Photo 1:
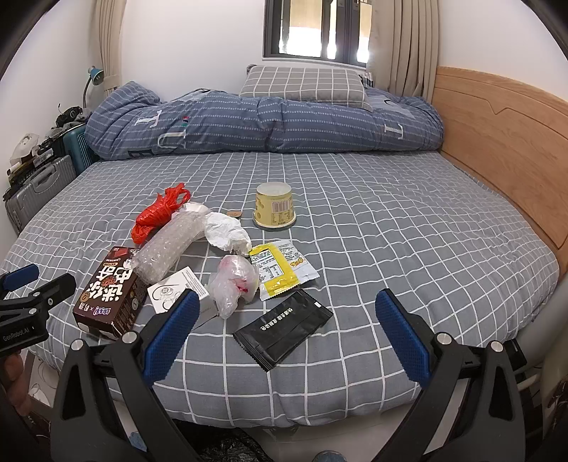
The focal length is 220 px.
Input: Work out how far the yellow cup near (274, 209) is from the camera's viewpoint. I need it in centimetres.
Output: 39.5 centimetres.
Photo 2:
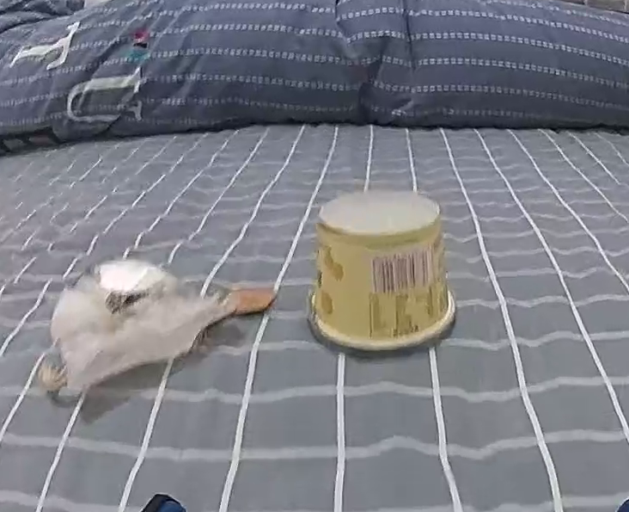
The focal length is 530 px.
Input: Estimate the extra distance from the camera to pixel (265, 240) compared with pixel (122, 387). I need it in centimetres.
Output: 15.6 centimetres.
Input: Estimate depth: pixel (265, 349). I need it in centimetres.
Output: 30.0 centimetres.
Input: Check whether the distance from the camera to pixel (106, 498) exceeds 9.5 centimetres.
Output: Yes.
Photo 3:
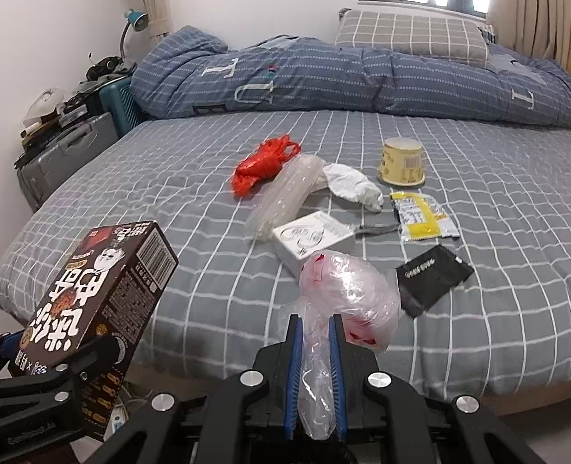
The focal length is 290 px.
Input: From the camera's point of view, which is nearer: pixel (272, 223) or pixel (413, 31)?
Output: Pixel (272, 223).
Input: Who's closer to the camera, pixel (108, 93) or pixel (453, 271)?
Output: Pixel (453, 271).
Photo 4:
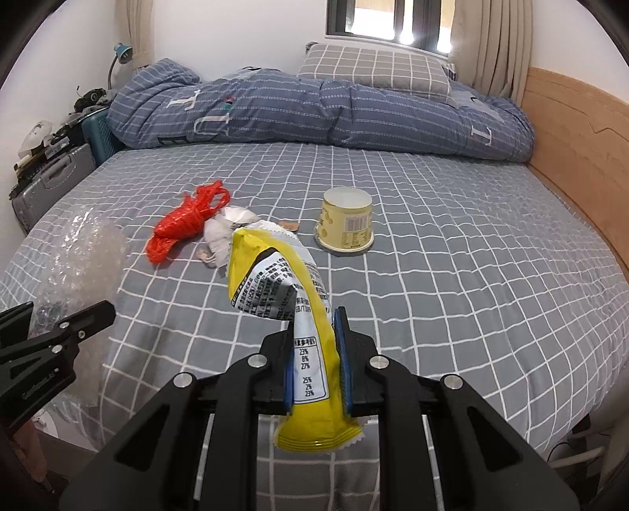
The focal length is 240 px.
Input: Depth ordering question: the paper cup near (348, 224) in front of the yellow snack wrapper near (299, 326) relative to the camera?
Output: No.
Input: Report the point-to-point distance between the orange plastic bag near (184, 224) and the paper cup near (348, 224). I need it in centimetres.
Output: 23.4 centimetres.
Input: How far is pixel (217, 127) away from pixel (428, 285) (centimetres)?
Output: 79.8 centimetres.
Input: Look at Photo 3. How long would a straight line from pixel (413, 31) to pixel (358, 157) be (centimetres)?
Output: 77.7 centimetres.
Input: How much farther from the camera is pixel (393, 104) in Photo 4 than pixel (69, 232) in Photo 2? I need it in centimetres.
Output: 13.4 centimetres.
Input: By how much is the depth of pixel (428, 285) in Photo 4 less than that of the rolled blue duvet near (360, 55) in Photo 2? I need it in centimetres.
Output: 40.7 centimetres.
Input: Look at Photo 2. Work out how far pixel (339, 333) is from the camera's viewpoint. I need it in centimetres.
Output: 28.8 centimetres.
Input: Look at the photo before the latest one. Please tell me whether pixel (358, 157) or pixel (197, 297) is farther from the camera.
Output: Pixel (358, 157).
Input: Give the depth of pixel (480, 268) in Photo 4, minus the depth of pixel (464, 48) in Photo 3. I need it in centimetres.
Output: -40.2 centimetres.
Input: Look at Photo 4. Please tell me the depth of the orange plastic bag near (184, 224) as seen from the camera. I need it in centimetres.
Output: 31.5 centimetres.
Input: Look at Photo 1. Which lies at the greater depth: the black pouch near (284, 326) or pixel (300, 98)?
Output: Pixel (300, 98).
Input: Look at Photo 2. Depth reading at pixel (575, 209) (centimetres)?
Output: 46.6 centimetres.
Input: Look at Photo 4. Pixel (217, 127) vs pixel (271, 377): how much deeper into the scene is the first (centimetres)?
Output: 62.8 centimetres.
